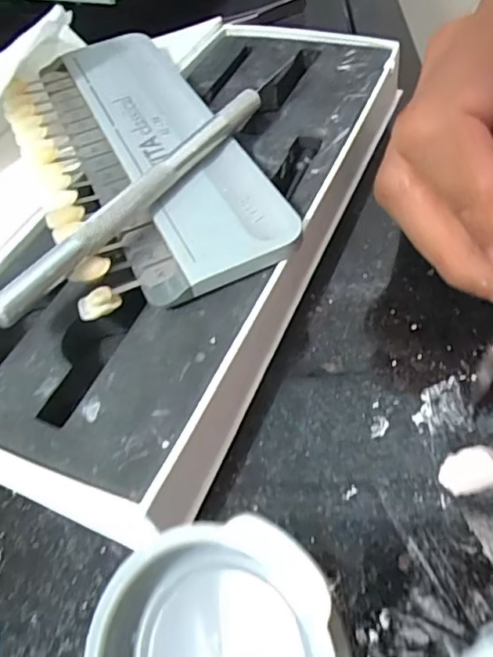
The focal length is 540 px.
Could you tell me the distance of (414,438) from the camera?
0.474 feet

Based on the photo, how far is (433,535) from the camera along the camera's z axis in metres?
0.130

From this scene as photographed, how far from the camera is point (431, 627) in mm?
119

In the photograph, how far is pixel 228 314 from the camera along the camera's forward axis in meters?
0.147

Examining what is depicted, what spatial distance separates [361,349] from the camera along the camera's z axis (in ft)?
0.535

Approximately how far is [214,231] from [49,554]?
3.76 inches

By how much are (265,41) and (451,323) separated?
0.515 feet

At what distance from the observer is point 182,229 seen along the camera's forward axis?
0.521ft

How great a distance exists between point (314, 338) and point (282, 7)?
27.6 centimetres

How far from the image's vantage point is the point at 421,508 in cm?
13.4

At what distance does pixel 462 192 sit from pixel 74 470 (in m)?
0.113

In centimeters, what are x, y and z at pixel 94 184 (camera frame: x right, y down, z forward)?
(-5.1, -4.8, 17.8)

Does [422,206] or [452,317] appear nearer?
[422,206]

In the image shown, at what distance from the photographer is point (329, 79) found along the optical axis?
0.214 meters

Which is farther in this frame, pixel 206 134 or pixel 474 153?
pixel 206 134

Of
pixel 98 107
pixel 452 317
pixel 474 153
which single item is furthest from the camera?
pixel 98 107

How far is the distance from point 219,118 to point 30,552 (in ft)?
0.458

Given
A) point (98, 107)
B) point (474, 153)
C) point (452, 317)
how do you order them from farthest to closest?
point (98, 107)
point (452, 317)
point (474, 153)

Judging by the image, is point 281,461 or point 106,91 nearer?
point 281,461

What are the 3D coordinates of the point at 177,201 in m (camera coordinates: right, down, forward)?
(-0.021, -0.039, 0.165)

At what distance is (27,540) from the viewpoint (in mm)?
140

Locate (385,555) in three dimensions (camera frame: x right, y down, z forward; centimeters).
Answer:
(3.2, 5.3, 12.8)

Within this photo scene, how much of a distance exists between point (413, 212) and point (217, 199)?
2.27 inches
